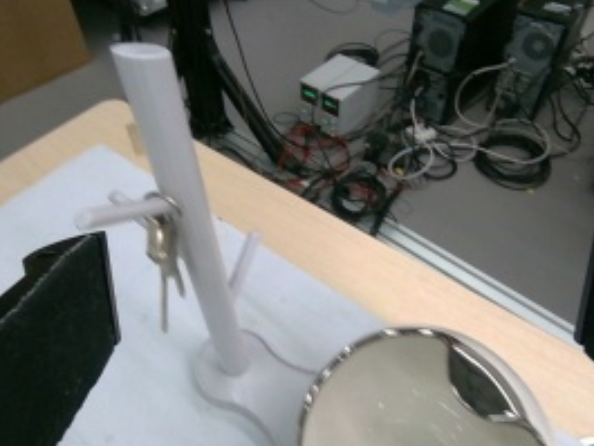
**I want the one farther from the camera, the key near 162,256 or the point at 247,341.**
point at 247,341

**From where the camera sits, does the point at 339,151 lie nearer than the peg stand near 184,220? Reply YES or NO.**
NO.

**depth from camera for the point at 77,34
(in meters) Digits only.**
1.827

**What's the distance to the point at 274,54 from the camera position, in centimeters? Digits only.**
196.8

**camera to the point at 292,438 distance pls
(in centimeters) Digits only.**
31.6

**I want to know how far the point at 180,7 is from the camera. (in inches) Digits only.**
50.2

